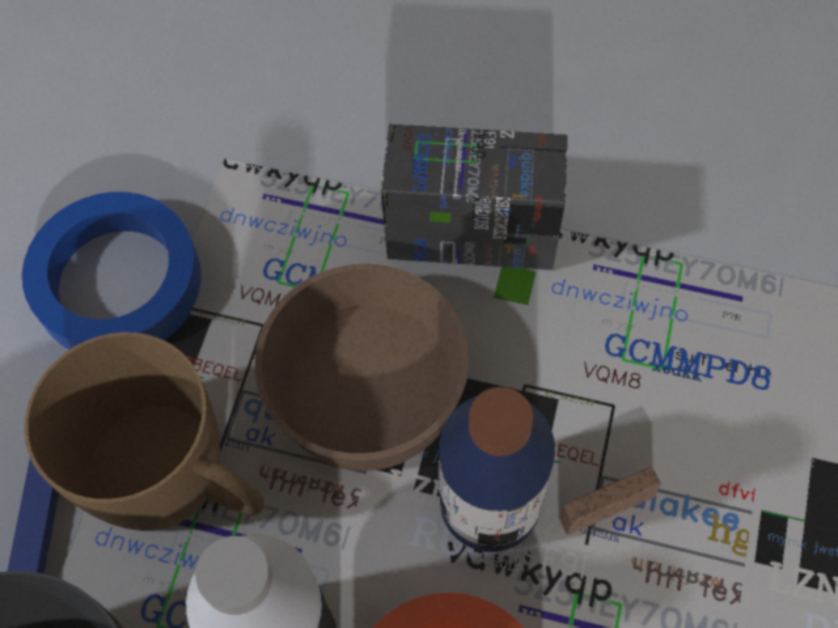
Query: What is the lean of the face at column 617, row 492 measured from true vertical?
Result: 89°
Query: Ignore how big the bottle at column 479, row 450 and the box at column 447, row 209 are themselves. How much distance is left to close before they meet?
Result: 12.7 centimeters
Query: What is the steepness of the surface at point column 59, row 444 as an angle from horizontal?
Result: 85°
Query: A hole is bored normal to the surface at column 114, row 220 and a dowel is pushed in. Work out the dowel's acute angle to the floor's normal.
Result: 90°
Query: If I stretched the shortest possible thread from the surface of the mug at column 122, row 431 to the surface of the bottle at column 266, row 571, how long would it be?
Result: 3.4 centimeters
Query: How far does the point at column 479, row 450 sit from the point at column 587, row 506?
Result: 11.5 centimeters
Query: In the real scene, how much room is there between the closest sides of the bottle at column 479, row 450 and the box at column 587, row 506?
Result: 1.1 centimeters
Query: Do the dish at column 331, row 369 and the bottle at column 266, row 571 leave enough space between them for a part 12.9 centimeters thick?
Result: no
